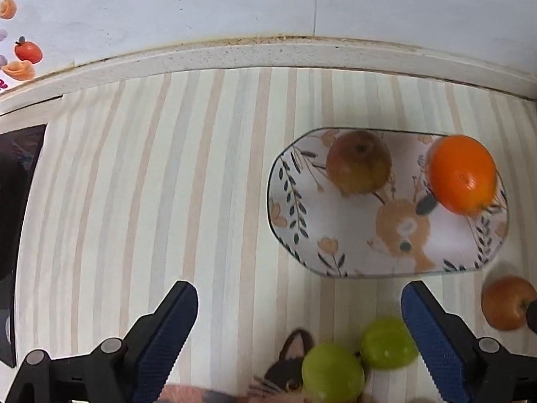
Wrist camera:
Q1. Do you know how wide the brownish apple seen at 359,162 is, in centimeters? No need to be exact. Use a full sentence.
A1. The breadth of the brownish apple seen at 359,162 is about 6 centimeters.

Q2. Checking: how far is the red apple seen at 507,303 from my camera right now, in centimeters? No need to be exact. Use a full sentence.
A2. From where the picture was taken, the red apple seen at 507,303 is about 24 centimeters away.

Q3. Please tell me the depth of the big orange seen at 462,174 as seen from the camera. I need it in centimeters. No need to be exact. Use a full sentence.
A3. From the viewpoint of this photo, the big orange seen at 462,174 is 25 centimeters away.

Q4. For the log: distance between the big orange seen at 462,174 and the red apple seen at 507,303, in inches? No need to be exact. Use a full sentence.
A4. The Euclidean distance from the big orange seen at 462,174 to the red apple seen at 507,303 measures 6 inches.

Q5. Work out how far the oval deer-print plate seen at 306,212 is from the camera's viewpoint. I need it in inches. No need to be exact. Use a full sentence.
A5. The camera sees the oval deer-print plate seen at 306,212 at a depth of 12 inches.

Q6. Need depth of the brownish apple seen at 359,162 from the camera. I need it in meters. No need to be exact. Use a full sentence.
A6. The depth of the brownish apple seen at 359,162 is 0.27 meters.

